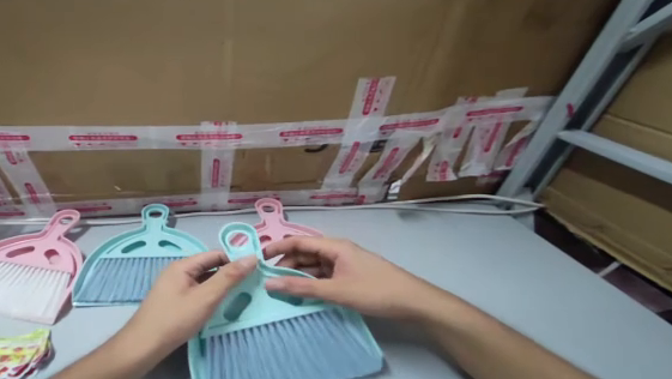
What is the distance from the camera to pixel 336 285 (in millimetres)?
363

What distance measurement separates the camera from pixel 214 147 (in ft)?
1.53

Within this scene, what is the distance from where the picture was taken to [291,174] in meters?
0.57

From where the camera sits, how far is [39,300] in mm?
368

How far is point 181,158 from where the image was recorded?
1.550ft

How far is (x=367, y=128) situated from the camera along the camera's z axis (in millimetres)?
536

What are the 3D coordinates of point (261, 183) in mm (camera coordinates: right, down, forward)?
(-111, -13, 573)

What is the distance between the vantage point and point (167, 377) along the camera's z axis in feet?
1.11

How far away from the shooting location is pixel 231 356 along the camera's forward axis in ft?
1.13

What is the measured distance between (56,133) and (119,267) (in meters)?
0.24

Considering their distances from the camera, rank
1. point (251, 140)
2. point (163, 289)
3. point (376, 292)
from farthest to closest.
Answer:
point (251, 140)
point (376, 292)
point (163, 289)

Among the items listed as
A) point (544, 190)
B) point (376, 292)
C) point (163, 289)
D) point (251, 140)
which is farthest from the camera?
point (544, 190)

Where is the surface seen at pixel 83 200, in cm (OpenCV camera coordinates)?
(-37.6, 2.6, 49.8)

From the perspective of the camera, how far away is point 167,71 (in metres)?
0.38

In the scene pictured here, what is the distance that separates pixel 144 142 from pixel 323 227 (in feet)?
1.03

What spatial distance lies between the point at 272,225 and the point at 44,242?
0.32 metres

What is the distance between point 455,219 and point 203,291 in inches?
18.23

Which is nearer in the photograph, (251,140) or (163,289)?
(163,289)

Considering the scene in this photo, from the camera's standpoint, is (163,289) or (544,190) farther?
(544,190)

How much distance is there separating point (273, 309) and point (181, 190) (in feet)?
0.90

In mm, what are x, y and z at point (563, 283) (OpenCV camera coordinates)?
(256, 146, 596)

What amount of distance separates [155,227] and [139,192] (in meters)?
0.08

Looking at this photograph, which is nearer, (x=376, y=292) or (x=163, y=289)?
(x=163, y=289)
